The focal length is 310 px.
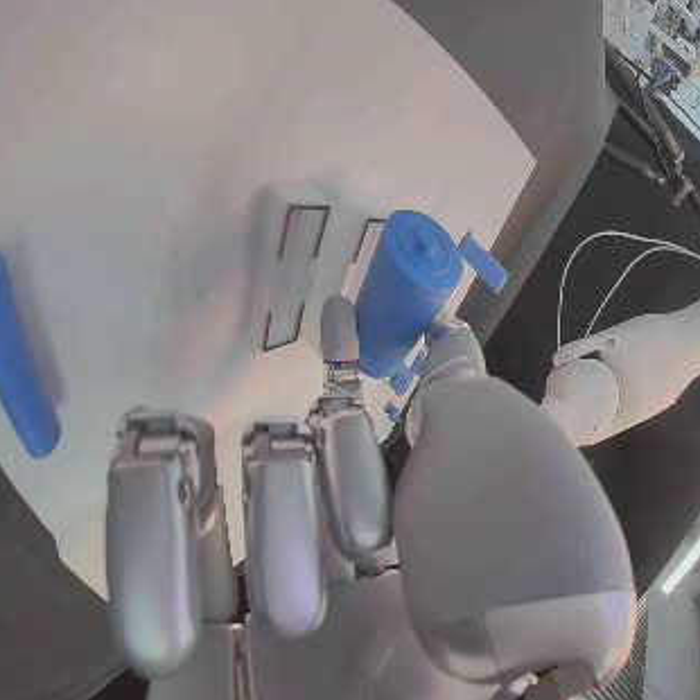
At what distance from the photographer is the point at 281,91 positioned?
8.5cm

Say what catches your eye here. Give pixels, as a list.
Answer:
- blue cylinder (405, 290)

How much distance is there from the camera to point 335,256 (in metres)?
0.129

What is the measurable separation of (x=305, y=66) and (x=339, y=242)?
0.187 ft

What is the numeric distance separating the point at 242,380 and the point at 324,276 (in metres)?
0.060

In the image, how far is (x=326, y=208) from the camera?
11.2 centimetres

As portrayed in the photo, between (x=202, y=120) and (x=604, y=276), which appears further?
(x=604, y=276)

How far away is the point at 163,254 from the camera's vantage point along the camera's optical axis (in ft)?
0.289

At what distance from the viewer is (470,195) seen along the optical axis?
0.203 m

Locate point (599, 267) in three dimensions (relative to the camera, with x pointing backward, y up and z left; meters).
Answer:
(-0.529, 0.169, -0.553)

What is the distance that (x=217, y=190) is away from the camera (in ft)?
0.297

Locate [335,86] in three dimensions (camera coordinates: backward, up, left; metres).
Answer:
(-0.095, 0.075, 0.008)

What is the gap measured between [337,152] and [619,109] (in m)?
0.785

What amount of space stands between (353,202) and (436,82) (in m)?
0.062

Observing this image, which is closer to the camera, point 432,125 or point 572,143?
point 432,125

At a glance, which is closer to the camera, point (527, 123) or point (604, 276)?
point (527, 123)

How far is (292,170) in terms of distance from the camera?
0.105 m

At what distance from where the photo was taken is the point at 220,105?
75mm
